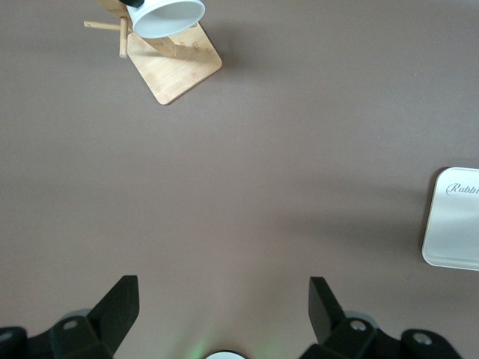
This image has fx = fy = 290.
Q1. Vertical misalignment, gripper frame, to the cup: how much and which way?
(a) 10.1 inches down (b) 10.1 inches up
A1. b

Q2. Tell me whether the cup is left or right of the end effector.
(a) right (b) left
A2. b

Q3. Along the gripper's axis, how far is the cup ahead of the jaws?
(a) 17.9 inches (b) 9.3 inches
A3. b

